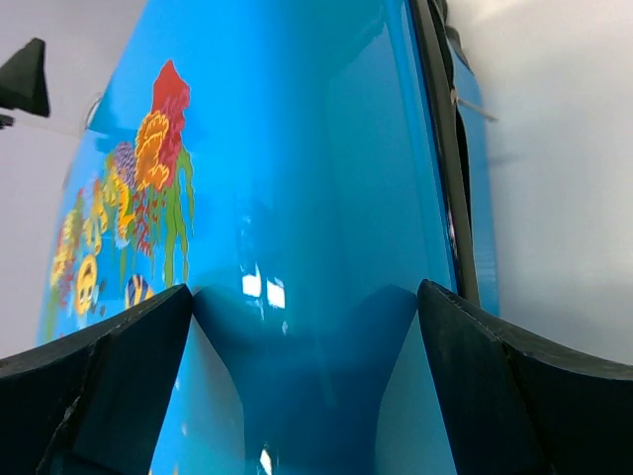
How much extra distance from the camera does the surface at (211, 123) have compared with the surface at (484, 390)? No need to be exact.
The depth gap between the surface at (484, 390) and the farther surface at (211, 123) is 56 millimetres.
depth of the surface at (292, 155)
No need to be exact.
The surface at (292, 155) sits 129 millimetres from the camera.
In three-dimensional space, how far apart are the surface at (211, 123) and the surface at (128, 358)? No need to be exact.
The estimated distance from the surface at (128, 358) to the surface at (211, 123) is 90 millimetres.
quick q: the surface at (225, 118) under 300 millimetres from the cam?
yes
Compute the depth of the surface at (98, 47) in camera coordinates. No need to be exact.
The distance from the camera to the surface at (98, 47) is 583 millimetres.
